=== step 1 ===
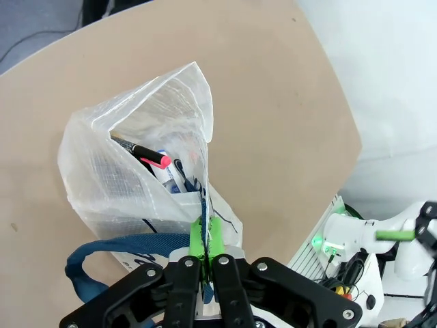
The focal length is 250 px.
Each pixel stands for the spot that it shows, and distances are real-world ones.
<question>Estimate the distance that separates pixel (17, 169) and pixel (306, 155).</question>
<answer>55 cm.</answer>
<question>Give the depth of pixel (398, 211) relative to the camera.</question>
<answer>128 cm.</answer>
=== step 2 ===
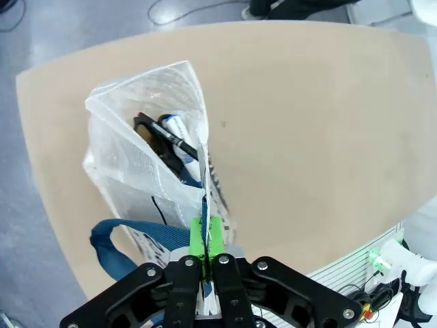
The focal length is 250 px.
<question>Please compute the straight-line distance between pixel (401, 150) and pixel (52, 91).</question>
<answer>86 cm.</answer>
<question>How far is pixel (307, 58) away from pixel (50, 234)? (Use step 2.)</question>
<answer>155 cm.</answer>
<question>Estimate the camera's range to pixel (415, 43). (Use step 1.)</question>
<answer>65 cm.</answer>
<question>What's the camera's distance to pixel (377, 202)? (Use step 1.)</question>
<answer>139 cm.</answer>
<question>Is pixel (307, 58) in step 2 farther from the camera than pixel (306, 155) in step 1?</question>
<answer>No.</answer>
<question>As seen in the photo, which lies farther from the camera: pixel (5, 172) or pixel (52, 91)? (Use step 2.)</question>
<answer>Pixel (5, 172).</answer>
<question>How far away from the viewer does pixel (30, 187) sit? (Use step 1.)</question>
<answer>26 cm.</answer>
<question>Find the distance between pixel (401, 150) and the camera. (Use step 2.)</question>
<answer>58 cm.</answer>
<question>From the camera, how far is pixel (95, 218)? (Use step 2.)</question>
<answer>42 cm.</answer>
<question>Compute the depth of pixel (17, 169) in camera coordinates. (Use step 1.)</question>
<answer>25 cm.</answer>
